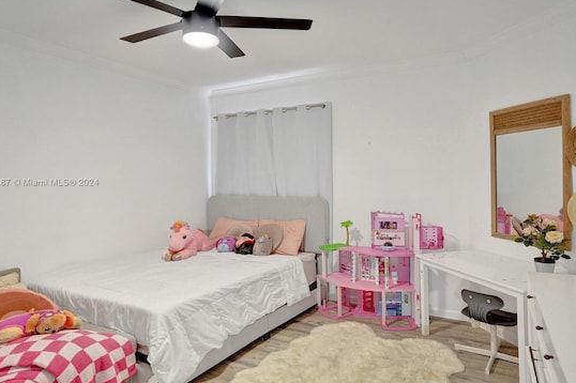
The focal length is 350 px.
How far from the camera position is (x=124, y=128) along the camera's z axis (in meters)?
3.77

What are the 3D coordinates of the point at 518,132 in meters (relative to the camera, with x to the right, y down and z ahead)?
(1.90, -0.49, 2.78)

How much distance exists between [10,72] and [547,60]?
4204 mm

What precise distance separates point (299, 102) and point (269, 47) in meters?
1.10

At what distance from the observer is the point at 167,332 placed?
2230 mm

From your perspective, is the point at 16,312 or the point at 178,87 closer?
the point at 16,312

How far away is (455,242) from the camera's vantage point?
3371 mm

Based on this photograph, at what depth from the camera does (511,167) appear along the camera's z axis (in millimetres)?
2857

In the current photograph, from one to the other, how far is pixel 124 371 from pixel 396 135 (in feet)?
10.1

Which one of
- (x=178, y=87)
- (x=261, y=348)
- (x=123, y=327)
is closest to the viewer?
(x=123, y=327)

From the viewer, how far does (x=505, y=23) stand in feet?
8.58

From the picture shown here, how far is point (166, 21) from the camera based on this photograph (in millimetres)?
2648

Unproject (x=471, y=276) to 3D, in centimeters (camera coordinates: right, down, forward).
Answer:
(132, 61, 246)

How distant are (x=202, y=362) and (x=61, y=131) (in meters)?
2.37

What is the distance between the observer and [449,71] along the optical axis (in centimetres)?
335

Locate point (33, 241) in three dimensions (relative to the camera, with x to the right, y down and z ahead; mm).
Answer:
(-2132, 416, 3057)

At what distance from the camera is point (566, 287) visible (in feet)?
5.80

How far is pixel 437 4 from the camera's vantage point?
234 centimetres

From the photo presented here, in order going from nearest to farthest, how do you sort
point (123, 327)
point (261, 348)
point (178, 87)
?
point (123, 327) → point (261, 348) → point (178, 87)

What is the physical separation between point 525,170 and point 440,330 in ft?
5.17

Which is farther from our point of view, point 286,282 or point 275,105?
point 275,105

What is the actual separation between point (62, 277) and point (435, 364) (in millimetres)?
2962
